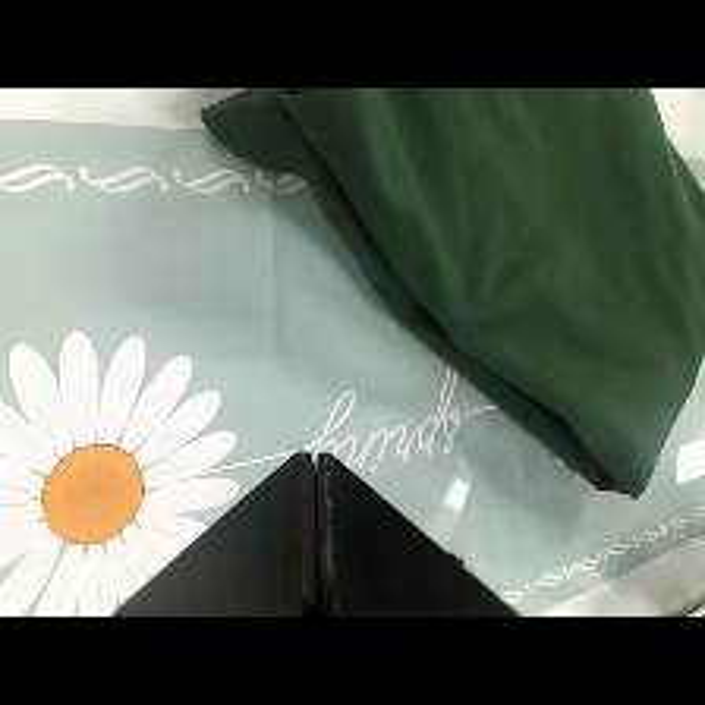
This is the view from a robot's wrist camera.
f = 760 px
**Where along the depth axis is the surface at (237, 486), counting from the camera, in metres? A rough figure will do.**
Roughly 0.31 metres from the viewpoint.

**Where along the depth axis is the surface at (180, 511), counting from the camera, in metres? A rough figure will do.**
Roughly 0.30 metres from the viewpoint.

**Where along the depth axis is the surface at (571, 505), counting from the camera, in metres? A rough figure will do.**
Roughly 0.44 metres from the viewpoint.

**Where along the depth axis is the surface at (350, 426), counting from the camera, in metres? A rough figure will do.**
Roughly 0.34 metres from the viewpoint.

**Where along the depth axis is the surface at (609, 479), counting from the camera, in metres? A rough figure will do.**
Roughly 0.44 metres from the viewpoint.

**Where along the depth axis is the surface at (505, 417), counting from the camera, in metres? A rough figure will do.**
Roughly 0.40 metres from the viewpoint.

